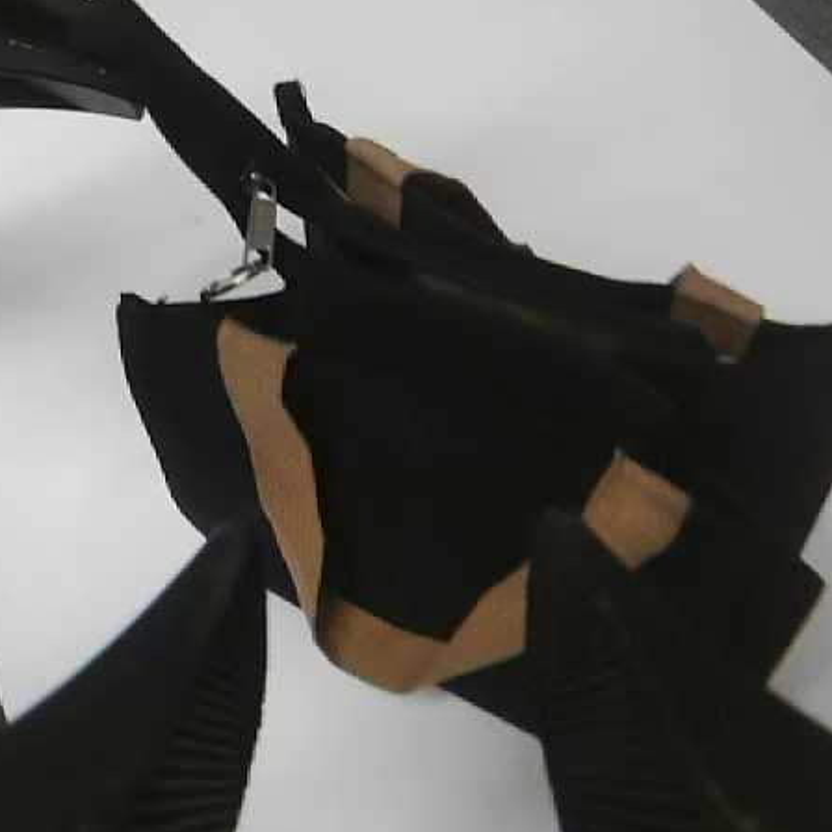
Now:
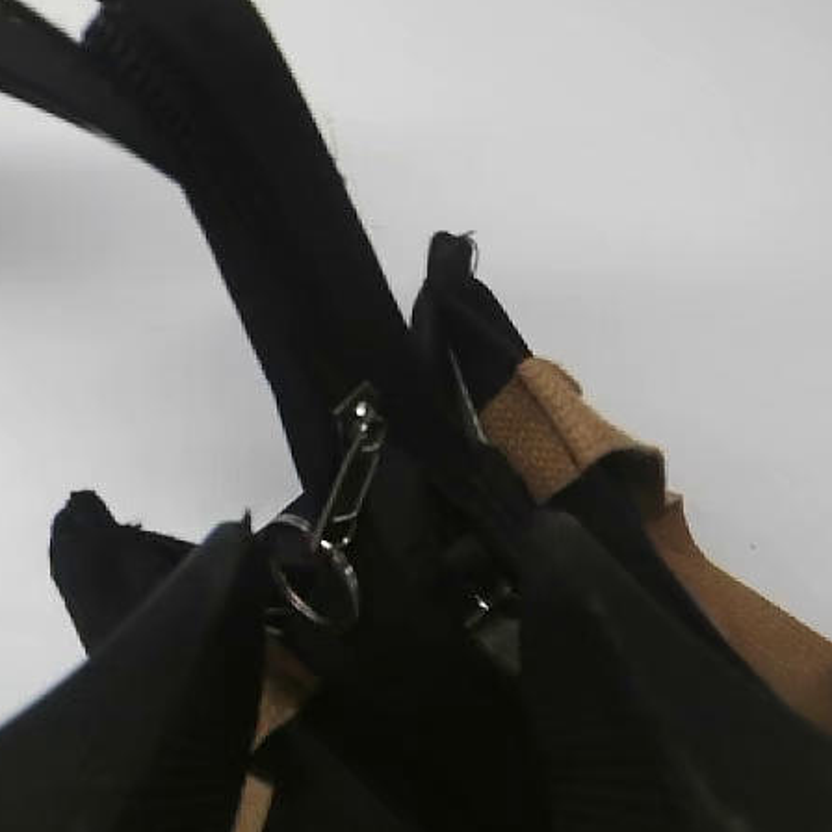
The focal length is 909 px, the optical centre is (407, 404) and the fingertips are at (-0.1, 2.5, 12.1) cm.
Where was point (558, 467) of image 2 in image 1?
[391, 198]
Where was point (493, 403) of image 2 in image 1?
[349, 182]
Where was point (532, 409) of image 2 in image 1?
[364, 170]
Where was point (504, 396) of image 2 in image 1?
[351, 173]
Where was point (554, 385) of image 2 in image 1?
[367, 149]
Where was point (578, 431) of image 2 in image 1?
[388, 169]
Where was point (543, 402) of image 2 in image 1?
[365, 161]
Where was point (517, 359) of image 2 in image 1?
[343, 143]
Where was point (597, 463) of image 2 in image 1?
[405, 184]
